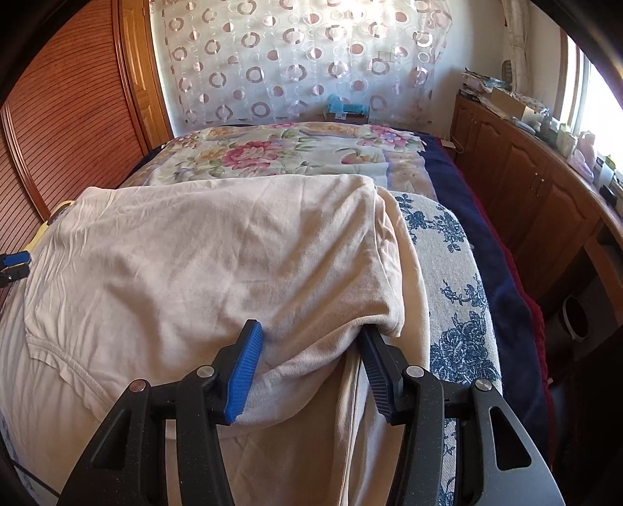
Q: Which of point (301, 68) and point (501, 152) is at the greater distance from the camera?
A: Between point (501, 152) and point (301, 68), the one that lies farther from the camera is point (301, 68).
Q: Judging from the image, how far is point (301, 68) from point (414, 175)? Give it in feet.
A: distance from point (301, 68) to point (414, 175) is roughly 4.3 feet
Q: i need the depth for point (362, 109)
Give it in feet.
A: Relative to the camera, point (362, 109) sits at a depth of 4.8 feet.
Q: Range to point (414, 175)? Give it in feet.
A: In this image, the depth of point (414, 175) is roughly 2.7 feet.
